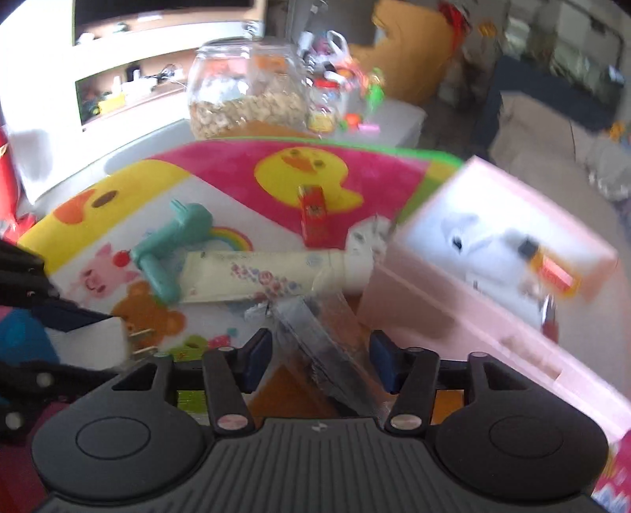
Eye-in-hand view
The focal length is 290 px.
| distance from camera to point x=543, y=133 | 49.2 in |
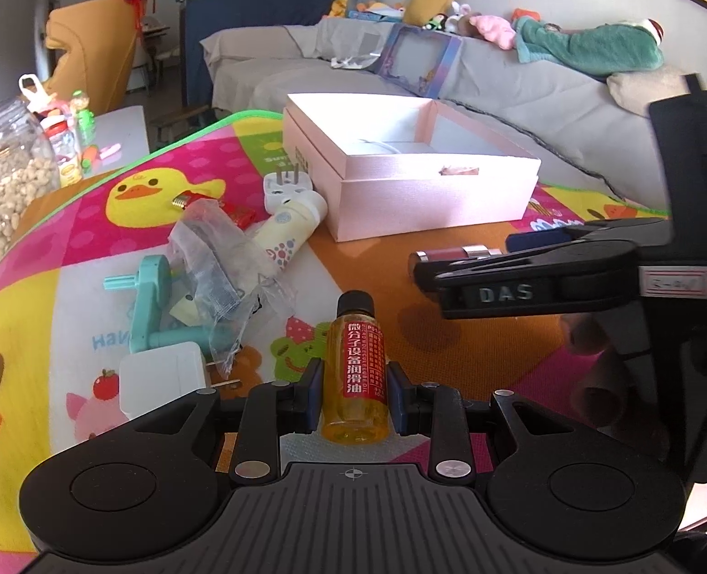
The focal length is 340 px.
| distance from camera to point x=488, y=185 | 10.3 in |
